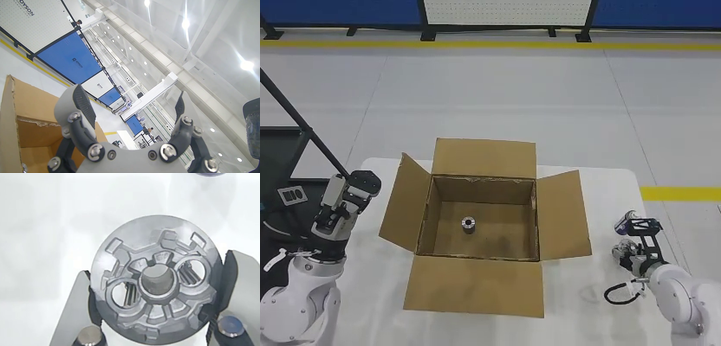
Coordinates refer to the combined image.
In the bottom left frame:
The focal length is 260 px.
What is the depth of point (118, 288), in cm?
10.4
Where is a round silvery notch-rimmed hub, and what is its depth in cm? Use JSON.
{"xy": [154, 258], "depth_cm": 10.2}
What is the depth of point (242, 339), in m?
0.08
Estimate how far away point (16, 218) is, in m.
0.19
